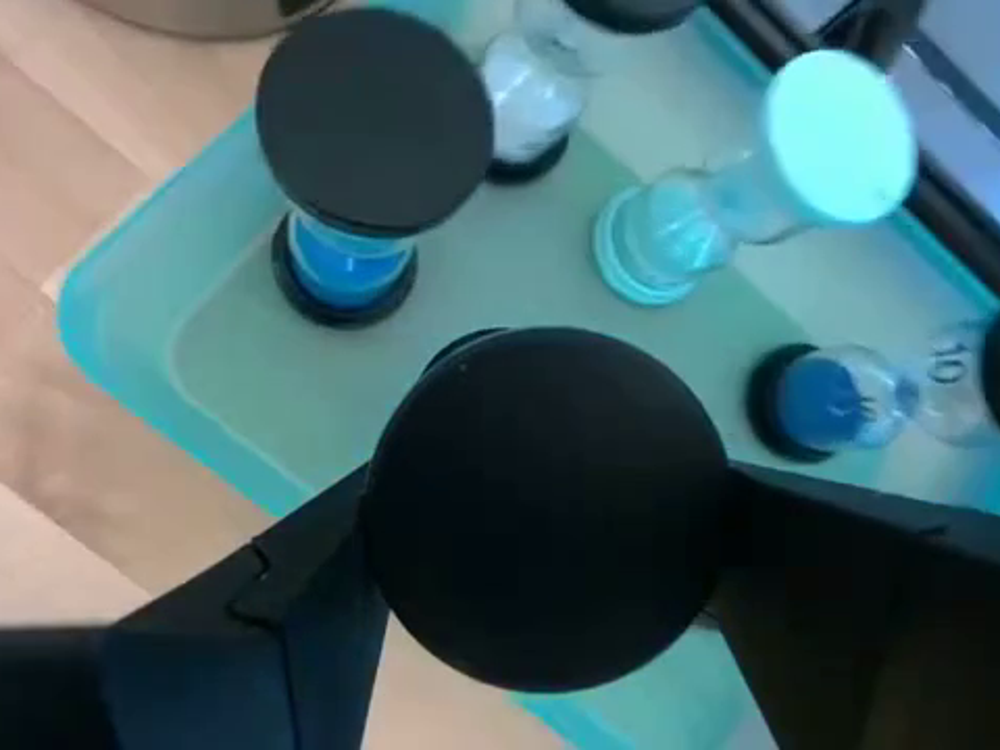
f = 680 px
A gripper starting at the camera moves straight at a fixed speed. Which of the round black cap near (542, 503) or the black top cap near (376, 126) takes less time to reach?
The round black cap.
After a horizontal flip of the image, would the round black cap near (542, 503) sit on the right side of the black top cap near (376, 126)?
No.
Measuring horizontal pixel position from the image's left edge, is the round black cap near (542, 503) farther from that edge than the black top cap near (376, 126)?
Yes.
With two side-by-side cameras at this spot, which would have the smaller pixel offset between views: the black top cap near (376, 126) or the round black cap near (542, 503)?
The black top cap.
